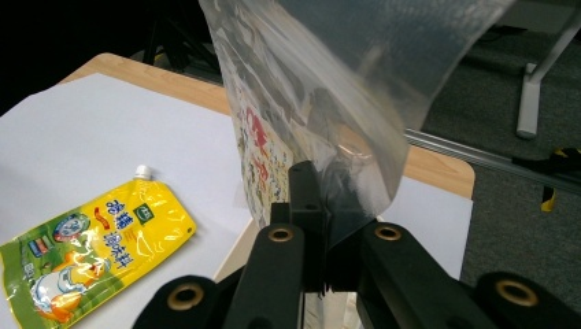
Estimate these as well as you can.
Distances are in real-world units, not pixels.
Any idea how far point (163, 258) is from point (88, 177)? Reply in plain English.
=> It's about 20.1 centimeters.
What's the distance from my viewpoint to point (69, 88)? Reply in plain English.
=> Depth: 57.7 centimeters.
what depth is point (88, 177) at
Reply in plain English.
=> That's 44.7 centimeters.
Say which is nearer to the lens: point (163, 258) or point (341, 239). Reply in plain English.
=> The closer one is point (341, 239).
How far are point (37, 143) and point (195, 156) from each other? Reply in plain English.
=> About 27.9 centimeters.
hey which is further back, point (292, 257) or point (37, 143)
Reply in plain English.
=> Point (37, 143), by depth.
